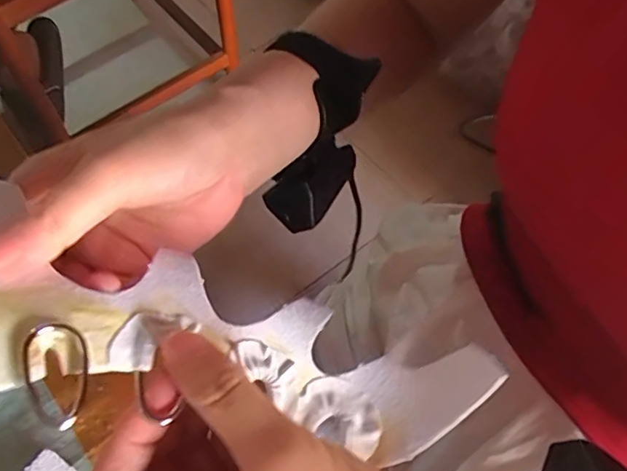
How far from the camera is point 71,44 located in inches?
54.68

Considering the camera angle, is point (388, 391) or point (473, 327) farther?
point (473, 327)

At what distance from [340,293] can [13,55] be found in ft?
2.75

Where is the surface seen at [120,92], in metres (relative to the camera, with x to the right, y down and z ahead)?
(-0.515, -0.380, 1.484)

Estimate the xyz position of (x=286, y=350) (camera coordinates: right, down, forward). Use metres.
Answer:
(-0.010, 0.043, 0.211)

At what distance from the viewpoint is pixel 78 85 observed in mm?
1336

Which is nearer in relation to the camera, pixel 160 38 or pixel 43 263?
pixel 43 263

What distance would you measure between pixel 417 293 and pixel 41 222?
0.944ft

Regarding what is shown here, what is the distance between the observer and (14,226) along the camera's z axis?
0.19 meters

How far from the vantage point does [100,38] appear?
150.7cm

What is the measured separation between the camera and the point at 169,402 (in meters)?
0.18

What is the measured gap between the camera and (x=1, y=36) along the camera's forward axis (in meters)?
0.94

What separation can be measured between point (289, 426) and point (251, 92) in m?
0.16

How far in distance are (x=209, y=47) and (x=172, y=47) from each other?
133 mm

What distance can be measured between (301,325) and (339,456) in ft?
0.21

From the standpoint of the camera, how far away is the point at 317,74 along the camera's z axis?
301 mm

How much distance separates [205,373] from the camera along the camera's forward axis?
0.18 metres

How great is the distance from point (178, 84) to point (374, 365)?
1081 millimetres

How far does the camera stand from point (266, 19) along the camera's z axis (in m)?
1.45

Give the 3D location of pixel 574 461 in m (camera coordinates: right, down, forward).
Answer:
(0.108, 0.094, 0.238)

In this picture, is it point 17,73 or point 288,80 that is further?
point 17,73

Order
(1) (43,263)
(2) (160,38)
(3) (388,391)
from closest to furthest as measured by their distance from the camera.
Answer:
1. (1) (43,263)
2. (3) (388,391)
3. (2) (160,38)

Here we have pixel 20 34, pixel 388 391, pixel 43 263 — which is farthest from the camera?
pixel 20 34
